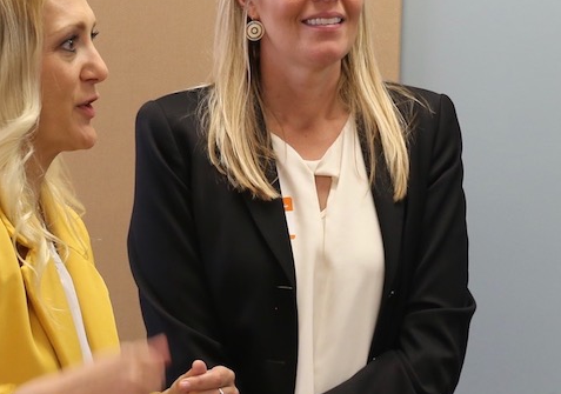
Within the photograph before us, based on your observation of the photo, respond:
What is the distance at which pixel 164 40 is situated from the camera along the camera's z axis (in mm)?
2929

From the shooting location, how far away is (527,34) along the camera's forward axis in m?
2.85

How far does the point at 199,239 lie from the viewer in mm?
2078

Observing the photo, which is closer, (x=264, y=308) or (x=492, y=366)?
(x=264, y=308)

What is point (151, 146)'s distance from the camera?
211 cm

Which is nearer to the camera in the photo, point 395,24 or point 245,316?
point 245,316

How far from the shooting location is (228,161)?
2.08 metres

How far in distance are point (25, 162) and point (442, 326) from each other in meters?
0.78

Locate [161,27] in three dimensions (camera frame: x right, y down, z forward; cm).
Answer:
(-29, -41, 292)

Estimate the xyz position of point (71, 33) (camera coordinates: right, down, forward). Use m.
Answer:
(-0.31, -0.24, 1.79)

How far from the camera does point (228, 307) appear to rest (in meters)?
2.04

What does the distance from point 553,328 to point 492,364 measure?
175mm

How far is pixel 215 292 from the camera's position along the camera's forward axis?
80.8 inches

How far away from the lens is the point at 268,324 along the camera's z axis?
6.57 feet

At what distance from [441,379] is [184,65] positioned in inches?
47.9

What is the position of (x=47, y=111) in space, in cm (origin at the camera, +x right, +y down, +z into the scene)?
(-34, -13, 178)

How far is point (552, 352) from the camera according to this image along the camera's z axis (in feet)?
9.42

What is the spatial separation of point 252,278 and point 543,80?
1161mm

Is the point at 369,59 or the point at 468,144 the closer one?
the point at 369,59

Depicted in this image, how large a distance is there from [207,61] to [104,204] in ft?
1.43

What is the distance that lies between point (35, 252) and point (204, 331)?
0.48m
